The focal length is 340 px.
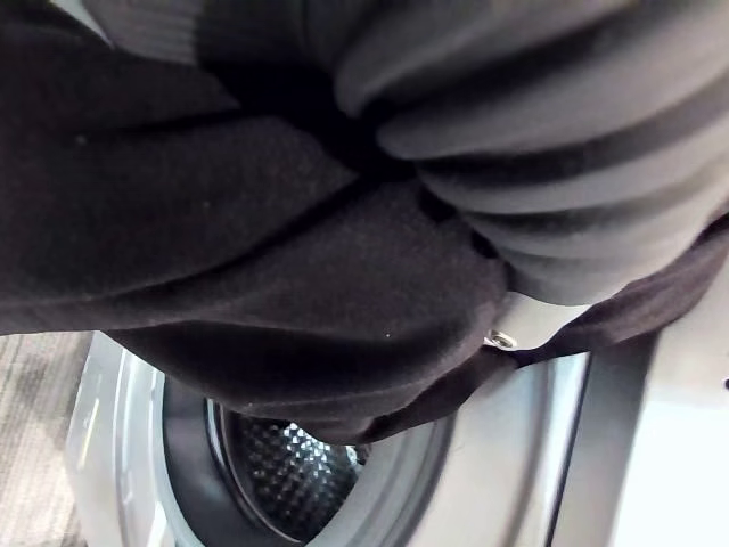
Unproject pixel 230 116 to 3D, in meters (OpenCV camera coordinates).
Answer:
(-0.026, -0.030, 0.063)

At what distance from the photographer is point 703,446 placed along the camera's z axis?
10.6 cm

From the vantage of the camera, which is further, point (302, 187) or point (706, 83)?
point (302, 187)

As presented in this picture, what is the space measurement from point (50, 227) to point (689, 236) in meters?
0.127

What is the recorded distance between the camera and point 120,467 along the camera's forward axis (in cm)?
34.6

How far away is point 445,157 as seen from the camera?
6.3cm

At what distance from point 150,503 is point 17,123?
358 millimetres

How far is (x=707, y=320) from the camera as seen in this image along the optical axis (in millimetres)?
114

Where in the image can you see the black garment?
(228, 251)

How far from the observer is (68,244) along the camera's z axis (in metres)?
0.065

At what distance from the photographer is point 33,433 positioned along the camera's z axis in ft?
1.835

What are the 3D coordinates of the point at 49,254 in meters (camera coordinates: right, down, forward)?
(-0.061, -0.005, 0.064)

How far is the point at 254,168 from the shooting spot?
6.6 cm

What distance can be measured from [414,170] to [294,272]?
0.108ft

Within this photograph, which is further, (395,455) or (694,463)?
(395,455)

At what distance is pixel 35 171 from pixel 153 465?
347 millimetres

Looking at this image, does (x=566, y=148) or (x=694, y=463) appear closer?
(x=566, y=148)

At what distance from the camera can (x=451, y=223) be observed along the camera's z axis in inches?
2.93
